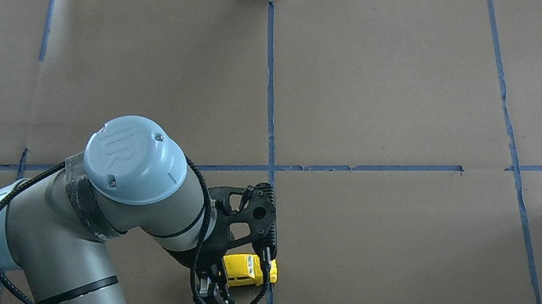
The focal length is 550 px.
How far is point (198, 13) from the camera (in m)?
1.012
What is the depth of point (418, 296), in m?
0.824
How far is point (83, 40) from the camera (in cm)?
98.0
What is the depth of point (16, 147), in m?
0.904
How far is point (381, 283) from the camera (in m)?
0.831
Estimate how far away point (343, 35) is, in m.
0.989
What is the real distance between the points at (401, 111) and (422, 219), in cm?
20.1
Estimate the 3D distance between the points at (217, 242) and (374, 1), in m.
0.664
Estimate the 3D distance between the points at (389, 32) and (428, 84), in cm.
12.5
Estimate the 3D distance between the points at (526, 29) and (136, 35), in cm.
69.7
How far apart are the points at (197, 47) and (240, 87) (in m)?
0.113
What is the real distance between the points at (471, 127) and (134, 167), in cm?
65.6
